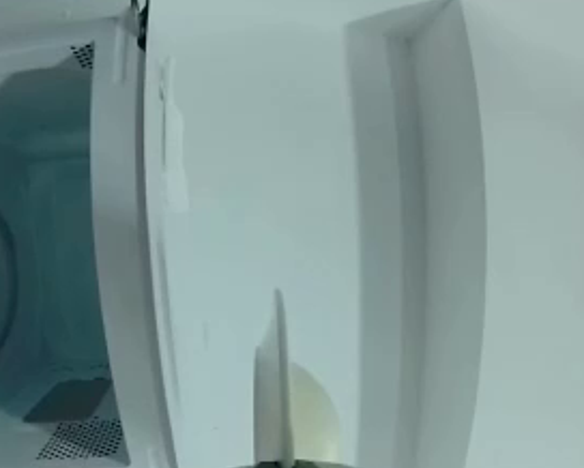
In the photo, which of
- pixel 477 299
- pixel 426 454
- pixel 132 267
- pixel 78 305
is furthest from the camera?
pixel 426 454

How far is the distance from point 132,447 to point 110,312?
0.094 metres

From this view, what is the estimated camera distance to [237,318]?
53.0cm

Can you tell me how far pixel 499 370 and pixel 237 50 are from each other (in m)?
0.742

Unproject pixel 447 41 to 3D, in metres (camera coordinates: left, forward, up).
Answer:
(-0.284, 0.556, 0.371)

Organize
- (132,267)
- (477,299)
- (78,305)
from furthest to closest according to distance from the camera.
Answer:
(477,299) > (78,305) > (132,267)

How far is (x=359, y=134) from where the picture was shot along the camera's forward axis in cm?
61.8

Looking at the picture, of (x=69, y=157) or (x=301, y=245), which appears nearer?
(x=69, y=157)

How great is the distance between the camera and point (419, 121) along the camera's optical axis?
0.655 metres

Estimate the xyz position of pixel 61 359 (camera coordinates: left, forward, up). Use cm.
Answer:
(32.9, 37.7, -16.4)

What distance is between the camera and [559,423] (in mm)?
555

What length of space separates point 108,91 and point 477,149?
53.0 centimetres

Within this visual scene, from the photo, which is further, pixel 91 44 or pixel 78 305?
pixel 78 305

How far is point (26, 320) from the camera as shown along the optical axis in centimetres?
33.7

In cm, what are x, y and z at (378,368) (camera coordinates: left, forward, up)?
(-17.7, 59.9, -26.5)

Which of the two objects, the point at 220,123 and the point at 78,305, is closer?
the point at 78,305

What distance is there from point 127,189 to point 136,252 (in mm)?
37

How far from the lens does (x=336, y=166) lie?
0.599 m

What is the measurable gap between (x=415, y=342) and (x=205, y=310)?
1.415ft

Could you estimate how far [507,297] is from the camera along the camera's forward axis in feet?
1.642

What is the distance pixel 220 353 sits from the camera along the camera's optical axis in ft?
1.697

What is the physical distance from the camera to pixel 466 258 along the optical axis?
1.726 ft

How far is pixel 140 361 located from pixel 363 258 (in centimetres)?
48.4
